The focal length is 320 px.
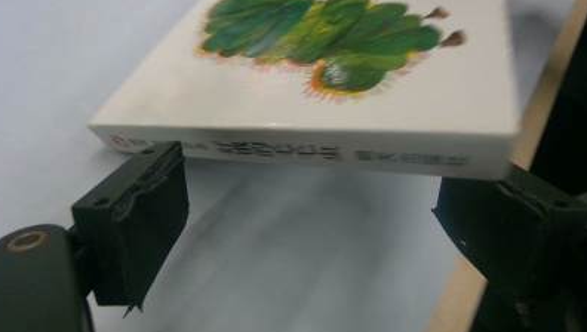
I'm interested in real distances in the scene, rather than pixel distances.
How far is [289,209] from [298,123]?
5.8 cm

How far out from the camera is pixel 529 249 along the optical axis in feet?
0.229

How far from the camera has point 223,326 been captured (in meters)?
0.107

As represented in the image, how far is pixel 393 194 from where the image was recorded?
0.479ft

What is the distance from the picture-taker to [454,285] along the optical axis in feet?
0.436

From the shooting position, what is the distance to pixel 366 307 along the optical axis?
12.0 cm

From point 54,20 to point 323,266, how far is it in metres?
0.167

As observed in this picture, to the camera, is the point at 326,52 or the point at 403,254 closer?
the point at 326,52

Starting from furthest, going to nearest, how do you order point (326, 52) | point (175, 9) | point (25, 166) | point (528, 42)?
1. point (528, 42)
2. point (175, 9)
3. point (25, 166)
4. point (326, 52)

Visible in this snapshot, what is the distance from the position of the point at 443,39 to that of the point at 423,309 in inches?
3.86

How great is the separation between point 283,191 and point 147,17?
11.7cm

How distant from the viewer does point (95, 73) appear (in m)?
0.142

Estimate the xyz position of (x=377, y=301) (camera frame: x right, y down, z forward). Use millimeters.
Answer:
(32, 51, 122)

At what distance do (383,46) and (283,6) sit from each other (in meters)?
0.052

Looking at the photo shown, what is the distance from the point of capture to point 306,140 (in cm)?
8.2

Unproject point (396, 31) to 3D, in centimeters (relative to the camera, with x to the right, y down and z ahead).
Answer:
(3.0, -3.9, 9.4)

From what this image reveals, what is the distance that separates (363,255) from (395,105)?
7.2 cm

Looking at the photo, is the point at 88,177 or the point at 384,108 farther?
the point at 88,177

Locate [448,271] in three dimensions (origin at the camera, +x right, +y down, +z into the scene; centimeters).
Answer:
(6.5, 4.4, 13.4)

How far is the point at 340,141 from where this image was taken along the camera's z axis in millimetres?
79

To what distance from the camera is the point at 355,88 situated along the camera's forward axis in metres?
0.084

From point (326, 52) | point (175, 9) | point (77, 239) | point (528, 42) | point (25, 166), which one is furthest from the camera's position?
point (528, 42)

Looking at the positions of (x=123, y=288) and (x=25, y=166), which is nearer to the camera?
(x=123, y=288)
